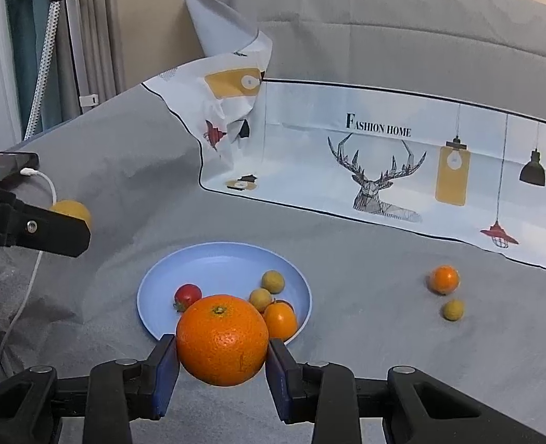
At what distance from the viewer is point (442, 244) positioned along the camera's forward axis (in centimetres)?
57.5

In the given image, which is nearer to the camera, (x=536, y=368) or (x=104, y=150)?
(x=536, y=368)

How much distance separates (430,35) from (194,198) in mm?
527

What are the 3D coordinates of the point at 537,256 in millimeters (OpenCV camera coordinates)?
(458, 46, 555)

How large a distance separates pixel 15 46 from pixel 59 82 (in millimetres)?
203

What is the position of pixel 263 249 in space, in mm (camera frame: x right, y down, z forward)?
(-12, 35, 498)

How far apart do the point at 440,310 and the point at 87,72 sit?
0.894 metres

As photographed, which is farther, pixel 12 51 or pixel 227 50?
pixel 12 51

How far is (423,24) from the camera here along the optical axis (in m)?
0.618

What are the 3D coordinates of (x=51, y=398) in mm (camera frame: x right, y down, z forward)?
(-51, 41, 73)

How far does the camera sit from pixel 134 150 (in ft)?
1.702

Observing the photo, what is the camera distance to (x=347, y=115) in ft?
2.356

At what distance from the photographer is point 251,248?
50.2 cm

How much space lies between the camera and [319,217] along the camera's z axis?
627 mm

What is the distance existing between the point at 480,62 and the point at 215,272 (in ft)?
1.952

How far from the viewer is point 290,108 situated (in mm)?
749

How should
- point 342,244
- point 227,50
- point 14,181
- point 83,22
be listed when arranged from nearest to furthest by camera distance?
point 14,181
point 342,244
point 227,50
point 83,22

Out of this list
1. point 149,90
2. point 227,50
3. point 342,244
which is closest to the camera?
point 342,244

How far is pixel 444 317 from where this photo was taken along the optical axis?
0.441 m

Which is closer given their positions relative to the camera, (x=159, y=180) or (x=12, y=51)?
(x=159, y=180)

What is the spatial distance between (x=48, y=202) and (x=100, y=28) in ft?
2.649

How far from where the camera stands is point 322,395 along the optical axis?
3.19 inches

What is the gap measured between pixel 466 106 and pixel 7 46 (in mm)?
1148
